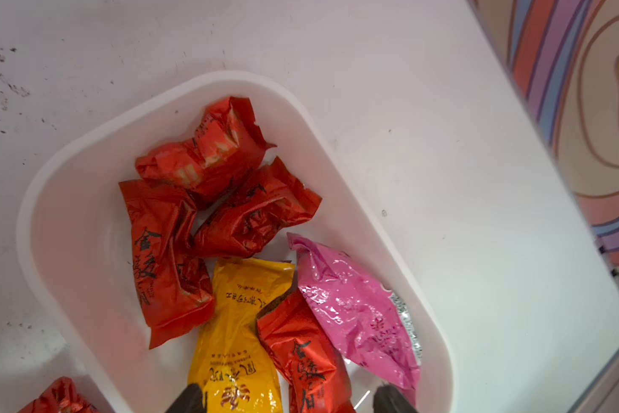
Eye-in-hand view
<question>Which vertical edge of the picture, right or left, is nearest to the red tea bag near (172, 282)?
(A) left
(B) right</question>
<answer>A</answer>
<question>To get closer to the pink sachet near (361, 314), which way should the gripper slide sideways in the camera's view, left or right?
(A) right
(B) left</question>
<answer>A</answer>
